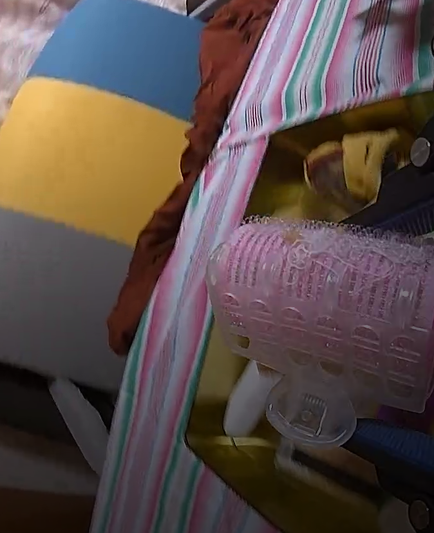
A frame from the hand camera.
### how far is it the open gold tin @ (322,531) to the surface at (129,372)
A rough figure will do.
about 375 mm

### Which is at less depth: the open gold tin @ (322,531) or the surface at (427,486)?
the surface at (427,486)

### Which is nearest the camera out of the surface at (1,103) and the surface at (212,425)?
the surface at (212,425)

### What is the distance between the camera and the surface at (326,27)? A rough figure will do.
about 424 mm

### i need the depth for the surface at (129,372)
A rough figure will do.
about 515 mm

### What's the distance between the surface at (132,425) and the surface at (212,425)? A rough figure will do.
about 215 mm

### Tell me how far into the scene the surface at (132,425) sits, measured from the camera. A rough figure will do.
about 478 mm

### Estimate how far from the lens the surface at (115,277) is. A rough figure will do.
about 985 mm

